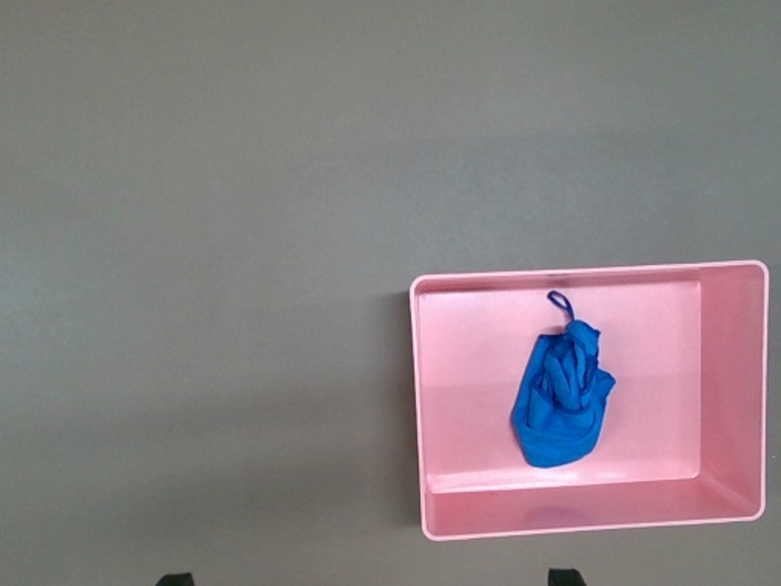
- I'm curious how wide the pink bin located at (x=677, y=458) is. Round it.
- 13 in
